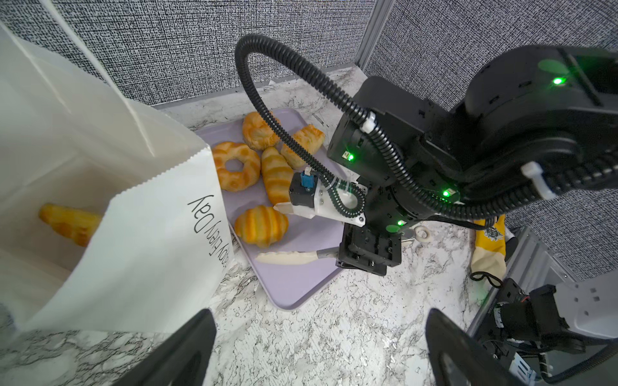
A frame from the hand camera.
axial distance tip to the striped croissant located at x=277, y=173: 13.2 inches
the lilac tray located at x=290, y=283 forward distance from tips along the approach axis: 8.2 inches
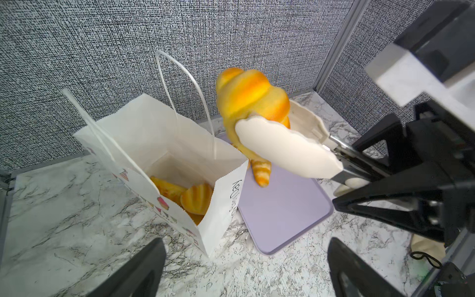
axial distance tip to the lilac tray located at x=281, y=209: 11.6 inches
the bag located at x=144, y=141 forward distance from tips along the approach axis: 9.7 inches
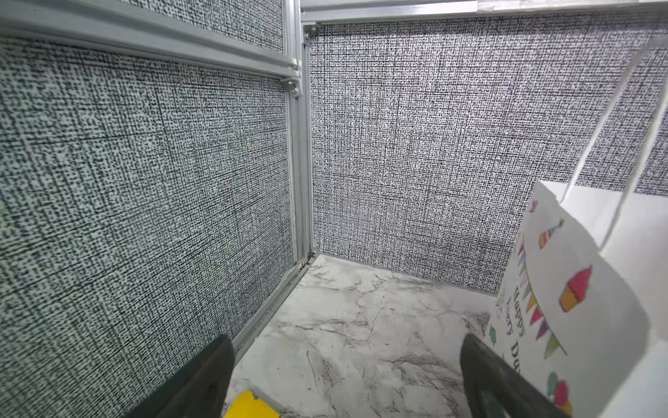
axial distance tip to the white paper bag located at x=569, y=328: 1.0 inches
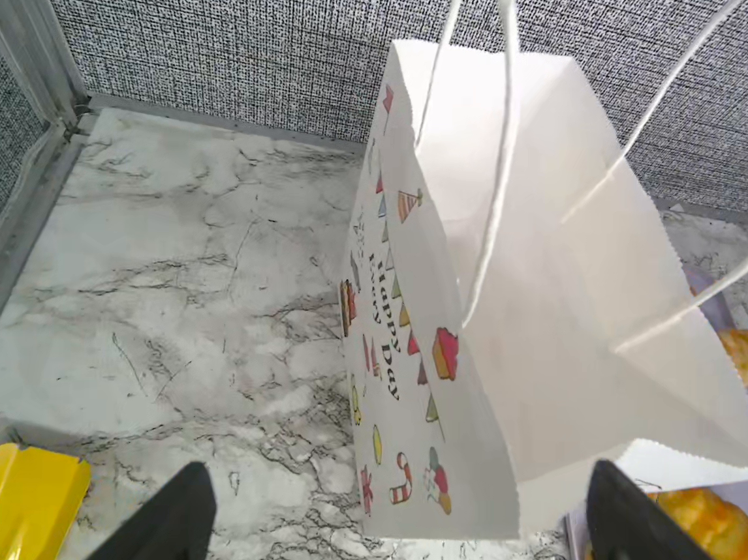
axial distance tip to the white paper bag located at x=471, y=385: 2.1 inches
